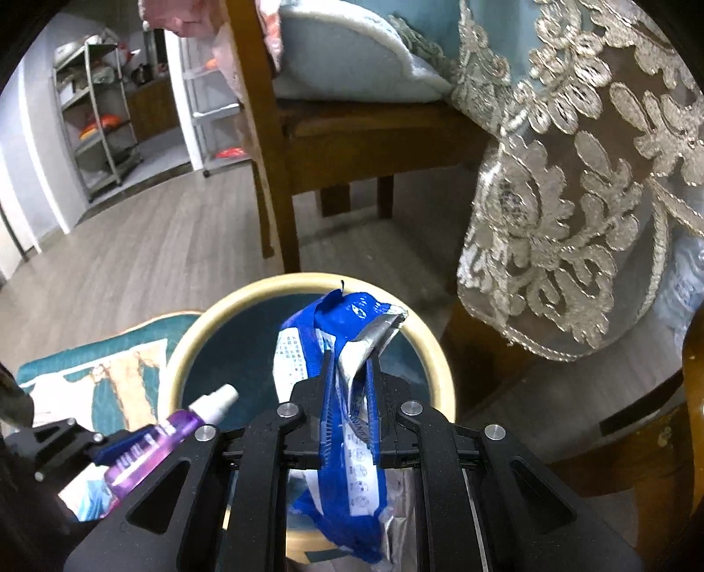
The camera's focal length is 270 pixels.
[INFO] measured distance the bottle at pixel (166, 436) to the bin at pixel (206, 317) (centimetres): 14.7
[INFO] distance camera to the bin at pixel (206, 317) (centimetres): 25.0
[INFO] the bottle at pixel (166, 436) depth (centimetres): 12.1
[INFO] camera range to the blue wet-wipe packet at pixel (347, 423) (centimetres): 10.4
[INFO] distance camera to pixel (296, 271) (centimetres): 36.8
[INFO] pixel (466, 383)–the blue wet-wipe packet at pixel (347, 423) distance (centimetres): 21.9
